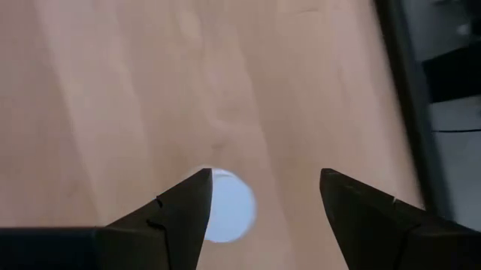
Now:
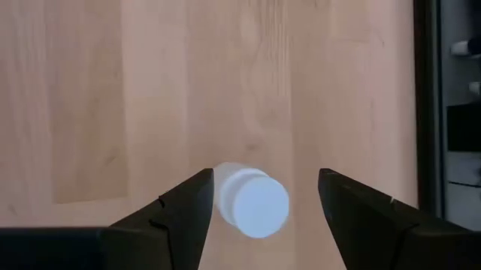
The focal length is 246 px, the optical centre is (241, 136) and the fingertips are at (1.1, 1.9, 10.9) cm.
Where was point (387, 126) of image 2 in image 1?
[362, 94]
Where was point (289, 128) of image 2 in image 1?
[256, 119]
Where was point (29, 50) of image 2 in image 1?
out of view
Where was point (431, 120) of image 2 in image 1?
[407, 77]
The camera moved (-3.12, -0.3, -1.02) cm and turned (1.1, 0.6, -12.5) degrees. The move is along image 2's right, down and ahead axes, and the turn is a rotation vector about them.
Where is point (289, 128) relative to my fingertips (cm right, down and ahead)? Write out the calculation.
Match in image 1: (256, 119)
Lens distortion: small
Without the rotation = (256, 119) rotated by (-1.1, -0.6, 12.5) degrees = (256, 127)
Parallax in x = 256 - 289 = -33 px
Pixels from centre = 256 - 241 = 15 px
Depth = (focal length * move right - pixels from centre * move ahead) / parallax = (246 * (-3.12) - 15 * (-1.02)) / (-33) = (-767.52 - (-15.3)) / (-33) = -752.22 / (-33) = 22.8 cm
Right of the camera = (x - centre x) * depth / focal length = (289 - 241) * 22.8 / 246 = 4.4 cm
Down from the camera = (y - centre y) * depth / focal length = (128 - 136) * 22.8 / 246 = -0.7 cm
From the fingertips = (right, down, depth) - fingertips = (4.4, -0.7, 22.8) - (1.1, 1.9, 10.9) = (3.3, -2.6, 11.9) cm
Would the fingertips close on that exact spot? no
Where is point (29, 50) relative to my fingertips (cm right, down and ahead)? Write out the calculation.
Match in image 1: out of view, so can't triangulate
Depth ≈ 16.3 cm
Right of the camera ≈ -14.3 cm
Down from the camera ≈ -5.8 cm
From the fingertips = (right, down, depth) - fingertips = (-14.3, -5.8, 16.3) - (1.1, 1.9, 10.9) = (-15.4, -7.7, 5.4) cm
Would the fingertips close on that exact spot? no
